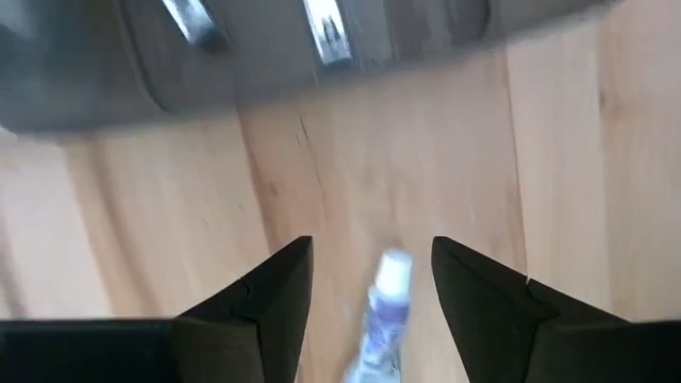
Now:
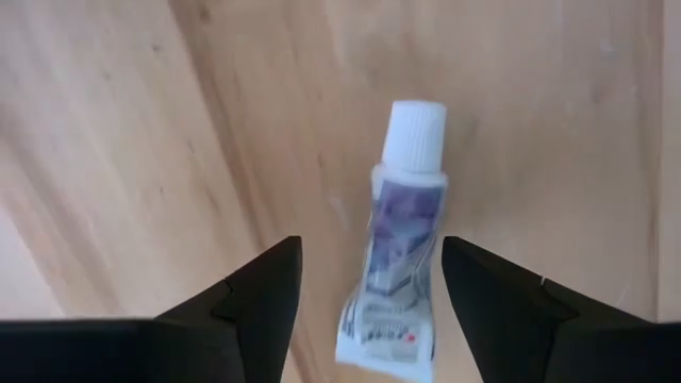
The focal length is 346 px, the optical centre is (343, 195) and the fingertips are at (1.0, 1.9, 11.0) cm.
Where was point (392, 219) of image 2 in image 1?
[381, 321]
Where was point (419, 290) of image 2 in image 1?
[394, 364]
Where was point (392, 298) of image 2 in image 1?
[378, 369]
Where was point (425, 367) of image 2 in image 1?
out of view
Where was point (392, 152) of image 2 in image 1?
[382, 282]
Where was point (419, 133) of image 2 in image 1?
[398, 274]
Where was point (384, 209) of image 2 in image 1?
[377, 314]
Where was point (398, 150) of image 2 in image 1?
[386, 282]
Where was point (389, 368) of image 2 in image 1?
out of view
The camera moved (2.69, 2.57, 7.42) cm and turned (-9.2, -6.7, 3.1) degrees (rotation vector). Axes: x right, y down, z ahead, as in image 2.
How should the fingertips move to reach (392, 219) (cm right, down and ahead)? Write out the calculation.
Same point in image 1: (381, 321)
Lens distortion: small
Corrected for the turn = (381, 321) rotated by (9.2, 6.7, -3.1) degrees = (425, 260)
Disparity in y = 260 - 219 = 41 px
Pixels from centre = 260 - 195 = 65 px
Depth = (focal length * move down - pixels from centre * move ahead) / disparity = (346 * 2.57 - 65 * 7.42) / 41 = (889.22 - 482.3) / 41 = 406.92 / 41 = 9.9 cm
Right of the camera = (x - centre x) * depth / focal length = (392 - 343) * 9.9 / 346 = 1.4 cm
Down from the camera = (y - centre y) * depth / focal length = (219 - 195) * 9.9 / 346 = 0.7 cm
Offset = (right, down, depth) - fingertips = (1.4, 0.7, 9.9) - (1.0, 1.9, 11.0) = (0.4, -1.2, -1.1) cm
Would the fingertips close on that exact spot? maybe
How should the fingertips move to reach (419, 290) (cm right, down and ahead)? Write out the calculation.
Same point in image 1: (394, 364)
Lens distortion: small
Corrected for the turn = (394, 364) rotated by (9.2, 6.7, -3.1) degrees = (439, 299)
Disparity in x = 439 - 419 = 20 px
Pixels from centre = 439 - 343 = 96 px
Depth = (focal length * move right - pixels from centre * move ahead) / disparity = (346 * 2.69 - 96 * 7.42) / 20 = (930.74 - 712.32) / 20 = 218.42 / 20 = 10.9 cm
Right of the camera = (x - centre x) * depth / focal length = (419 - 343) * 10.9 / 346 = 2.4 cm
Down from the camera = (y - centre y) * depth / focal length = (290 - 195) * 10.9 / 346 = 3.0 cm
Offset = (right, down, depth) - fingertips = (2.4, 3.0, 10.9) - (1.0, 1.9, 11.0) = (1.4, 1.1, -0.1) cm
Would the fingertips close on that exact spot? maybe
